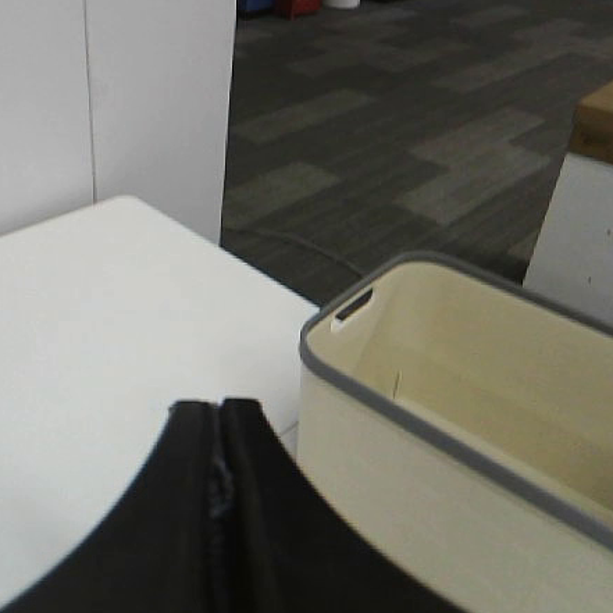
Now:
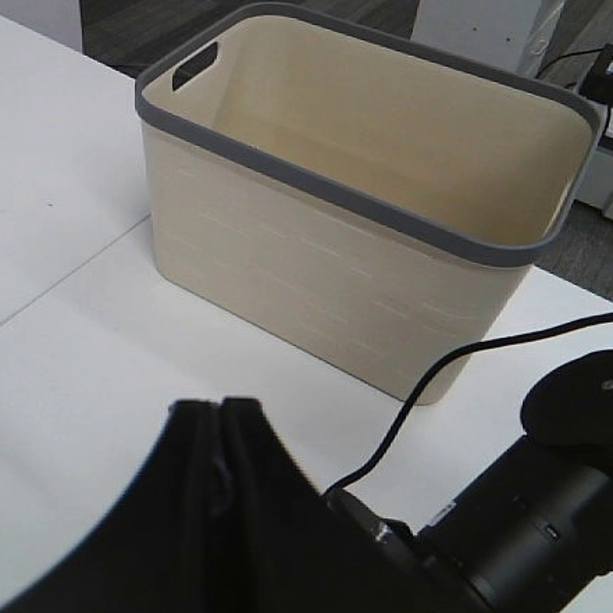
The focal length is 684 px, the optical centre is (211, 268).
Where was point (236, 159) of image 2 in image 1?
[398, 421]
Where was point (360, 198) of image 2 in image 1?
[528, 485]
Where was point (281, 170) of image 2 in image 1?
[444, 441]
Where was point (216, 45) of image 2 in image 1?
[372, 288]
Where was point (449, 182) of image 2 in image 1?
[605, 442]
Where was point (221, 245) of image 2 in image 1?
[370, 490]
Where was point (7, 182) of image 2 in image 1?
[159, 381]
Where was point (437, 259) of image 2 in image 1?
[608, 560]
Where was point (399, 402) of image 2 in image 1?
out of view
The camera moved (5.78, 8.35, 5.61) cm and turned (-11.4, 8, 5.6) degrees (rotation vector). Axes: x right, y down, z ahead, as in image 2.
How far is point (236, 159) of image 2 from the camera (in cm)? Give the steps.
Match in image 1: (398, 421)
Lens distortion: small
With the camera's turn undone = (398, 421) rotated by (11.4, -8, -5.6) degrees = (302, 267)
Shift in y = 267 - 159 = 108 px
Pixels from centre = 267 - 268 = -1 px
Depth = (focal length * move down - pixels from centre * move ahead) / shift = (684 * 8.35 - (-1) * 5.61) / 108 = (5711.4 - (-5.61)) / 108 = 5717.01 / 108 = 52.9 cm
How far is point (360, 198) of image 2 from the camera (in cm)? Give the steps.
Match in image 1: (528, 485)
Lens distortion: small
With the camera's turn undone = (528, 485) rotated by (11.4, -8, -5.6) degrees = (421, 311)
Shift in y = 311 - 198 = 113 px
Pixels from centre = 311 - 268 = 43 px
Depth = (focal length * move down - pixels from centre * move ahead) / shift = (684 * 8.35 - 43 * 5.61) / 113 = (5711.4 - 241.23) / 113 = 5470.17 / 113 = 48.4 cm
